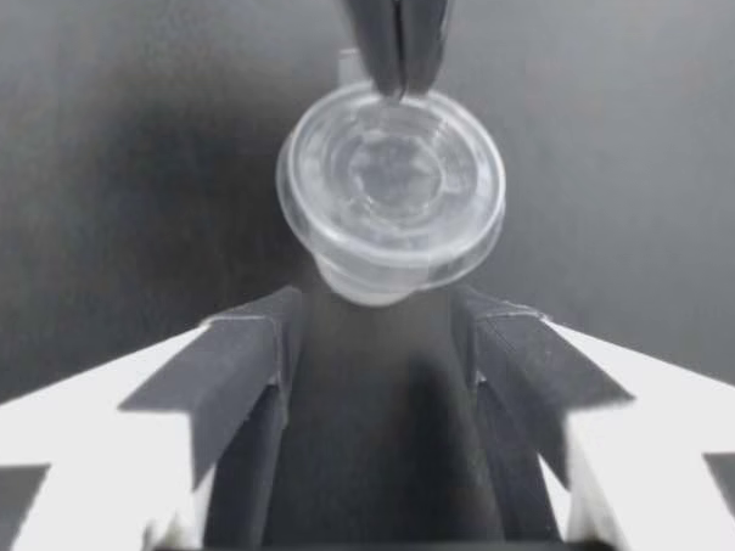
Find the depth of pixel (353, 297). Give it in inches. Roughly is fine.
about 7 in

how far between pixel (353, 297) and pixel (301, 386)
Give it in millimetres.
about 23 mm

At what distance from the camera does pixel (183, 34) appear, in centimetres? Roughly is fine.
about 20 cm

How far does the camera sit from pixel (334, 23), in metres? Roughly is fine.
about 0.21 m

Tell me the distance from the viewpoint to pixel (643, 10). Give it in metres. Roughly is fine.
about 0.23 m

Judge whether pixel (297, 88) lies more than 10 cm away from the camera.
yes

